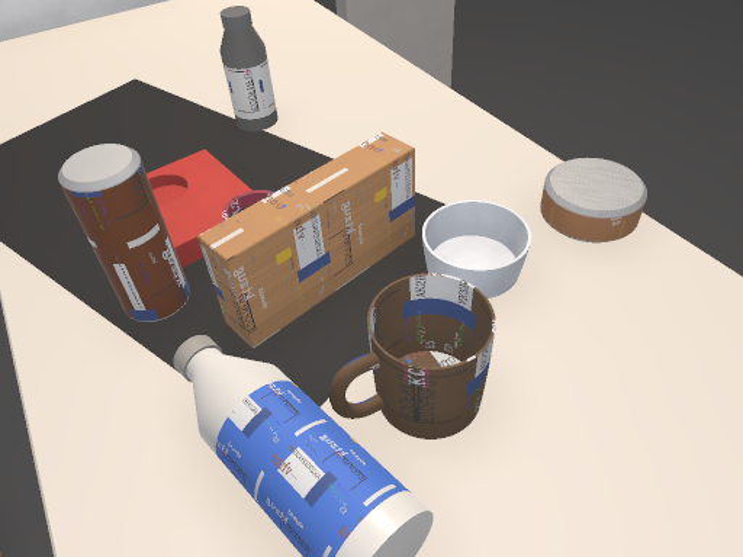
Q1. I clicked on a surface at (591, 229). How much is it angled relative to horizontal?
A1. About 90°

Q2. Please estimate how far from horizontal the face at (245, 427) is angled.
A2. About 27°

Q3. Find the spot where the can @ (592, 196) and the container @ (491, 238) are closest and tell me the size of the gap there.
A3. About 1.7 inches

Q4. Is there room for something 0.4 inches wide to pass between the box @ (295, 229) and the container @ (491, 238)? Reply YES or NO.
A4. YES

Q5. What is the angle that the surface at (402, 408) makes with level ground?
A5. About 88°

